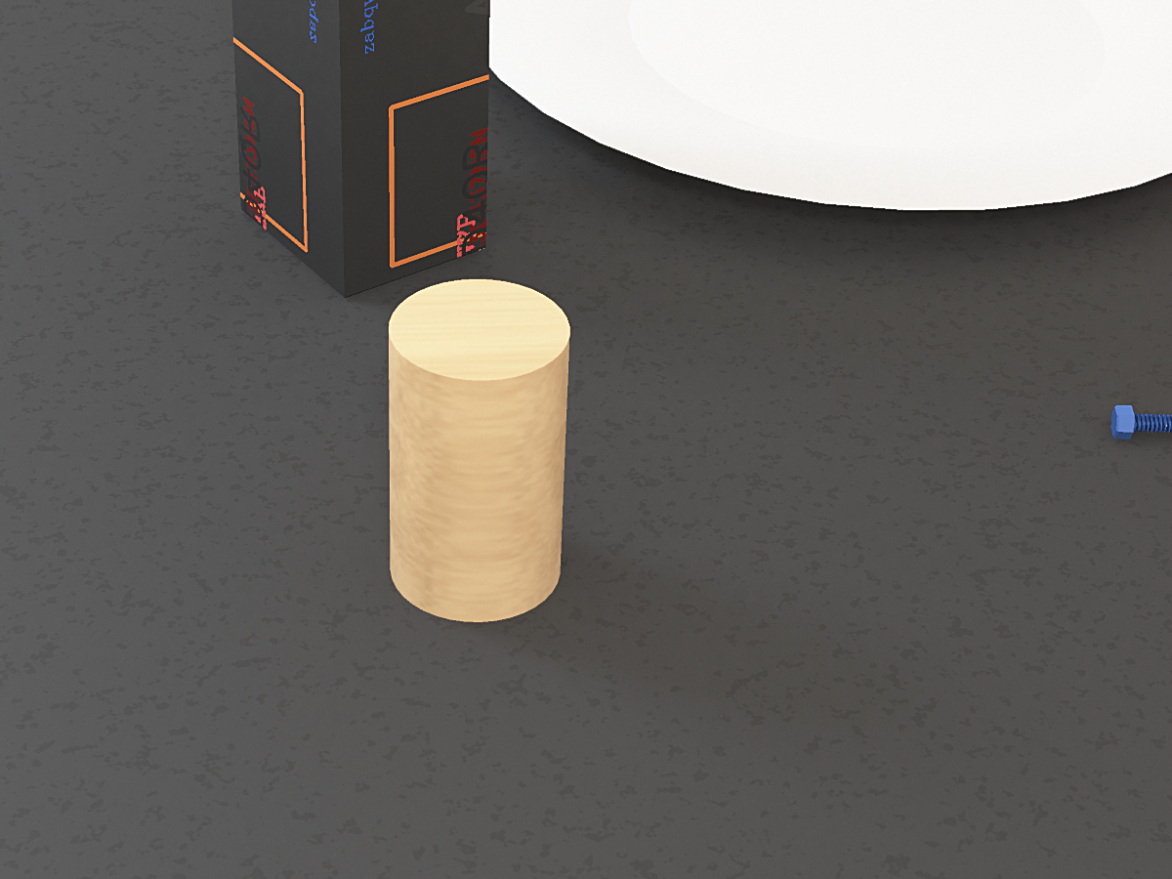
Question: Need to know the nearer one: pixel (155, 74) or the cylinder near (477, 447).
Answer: The cylinder near (477, 447)

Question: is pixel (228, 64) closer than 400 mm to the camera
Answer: No

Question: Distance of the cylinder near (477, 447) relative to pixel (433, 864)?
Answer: Approx. 78 mm

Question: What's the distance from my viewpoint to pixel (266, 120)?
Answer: Approx. 614 mm

